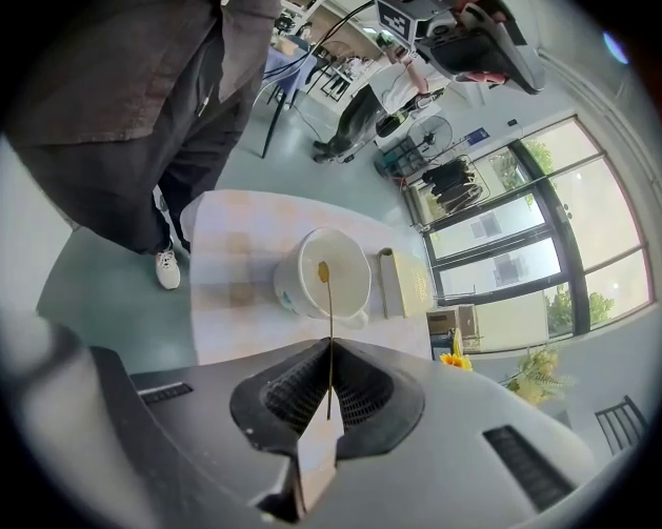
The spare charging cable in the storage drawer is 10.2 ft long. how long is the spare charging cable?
The spare charging cable is 10.2 ft long.
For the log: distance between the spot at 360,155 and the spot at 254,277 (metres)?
2.65 m.
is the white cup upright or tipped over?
upright
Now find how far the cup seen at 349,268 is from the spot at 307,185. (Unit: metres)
1.32 m.
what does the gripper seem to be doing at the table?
stirring in a white cup
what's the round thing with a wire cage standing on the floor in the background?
It's an electric fan.
